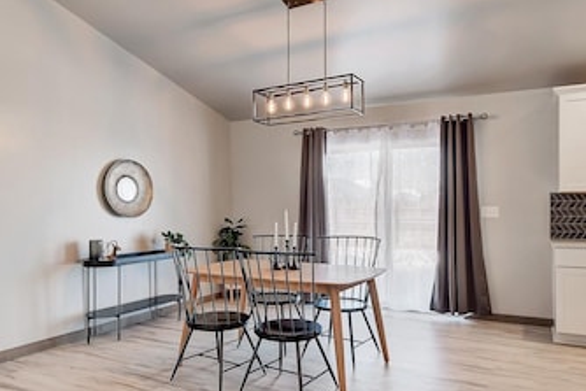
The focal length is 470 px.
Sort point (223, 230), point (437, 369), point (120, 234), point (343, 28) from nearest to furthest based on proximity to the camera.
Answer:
point (437, 369) < point (343, 28) < point (120, 234) < point (223, 230)

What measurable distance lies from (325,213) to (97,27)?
3.01m

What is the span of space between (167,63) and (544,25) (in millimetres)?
3543

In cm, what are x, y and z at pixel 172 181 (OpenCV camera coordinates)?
(-136, -16, 536)

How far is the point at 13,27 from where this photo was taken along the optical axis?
3749 mm

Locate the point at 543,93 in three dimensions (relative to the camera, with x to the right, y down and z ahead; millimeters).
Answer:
(2423, -982, 4440)

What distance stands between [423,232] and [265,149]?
2.30 m

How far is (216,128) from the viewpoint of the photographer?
612 centimetres

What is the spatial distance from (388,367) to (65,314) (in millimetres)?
2769

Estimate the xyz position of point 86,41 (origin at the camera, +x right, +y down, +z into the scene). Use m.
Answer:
(-1.87, -1.41, 4.36)

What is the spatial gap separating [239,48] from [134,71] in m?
1.22

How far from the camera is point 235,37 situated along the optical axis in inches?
168

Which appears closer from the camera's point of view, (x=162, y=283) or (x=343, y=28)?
(x=343, y=28)

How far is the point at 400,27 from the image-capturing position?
150 inches

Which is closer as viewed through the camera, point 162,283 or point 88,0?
point 88,0

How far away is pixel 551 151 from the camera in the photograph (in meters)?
4.40

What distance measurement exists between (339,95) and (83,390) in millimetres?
2827

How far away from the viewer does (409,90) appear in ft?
15.9

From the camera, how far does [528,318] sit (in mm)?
4457

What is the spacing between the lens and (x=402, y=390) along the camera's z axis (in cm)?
295

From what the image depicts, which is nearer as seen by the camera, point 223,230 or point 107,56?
point 107,56

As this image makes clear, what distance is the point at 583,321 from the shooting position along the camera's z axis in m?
3.71

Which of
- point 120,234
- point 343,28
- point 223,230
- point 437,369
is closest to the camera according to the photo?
point 437,369
